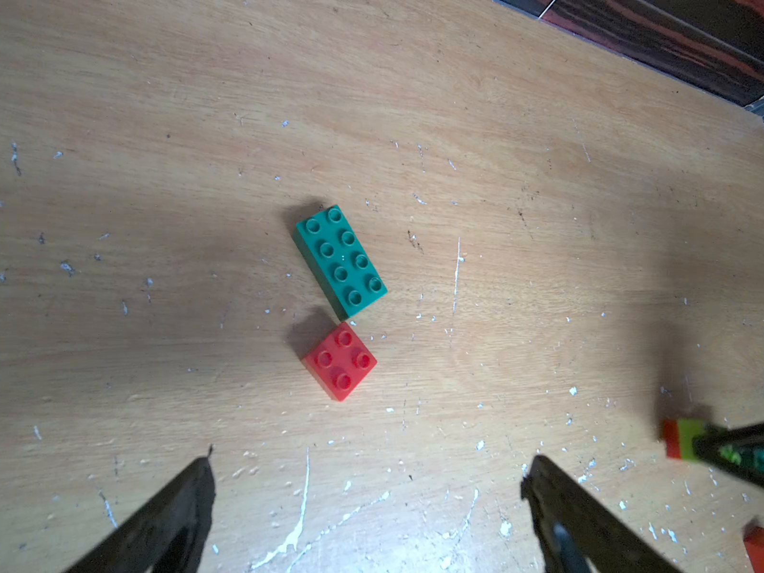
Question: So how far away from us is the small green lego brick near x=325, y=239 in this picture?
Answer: 20.5 cm.

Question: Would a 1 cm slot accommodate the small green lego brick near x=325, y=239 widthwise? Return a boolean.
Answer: False

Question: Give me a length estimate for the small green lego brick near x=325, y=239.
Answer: 6.4 cm.

